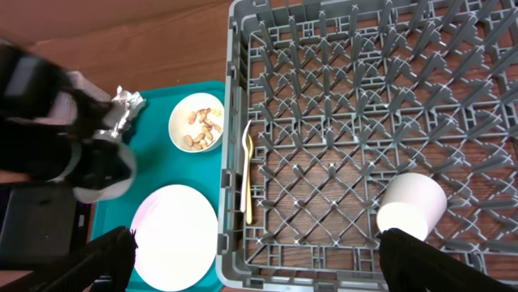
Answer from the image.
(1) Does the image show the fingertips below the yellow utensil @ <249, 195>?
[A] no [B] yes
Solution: B
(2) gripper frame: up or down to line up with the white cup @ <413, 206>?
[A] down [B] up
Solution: A
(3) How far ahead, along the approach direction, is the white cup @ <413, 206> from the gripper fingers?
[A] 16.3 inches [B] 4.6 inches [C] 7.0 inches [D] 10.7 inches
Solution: C
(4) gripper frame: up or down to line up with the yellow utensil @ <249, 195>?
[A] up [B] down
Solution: B
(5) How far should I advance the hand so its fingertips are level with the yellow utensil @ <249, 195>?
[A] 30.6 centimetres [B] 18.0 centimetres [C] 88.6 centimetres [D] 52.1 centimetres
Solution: A
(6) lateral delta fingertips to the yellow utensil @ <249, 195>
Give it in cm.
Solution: Left 1.4 centimetres
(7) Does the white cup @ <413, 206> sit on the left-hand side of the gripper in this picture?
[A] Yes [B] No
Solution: B
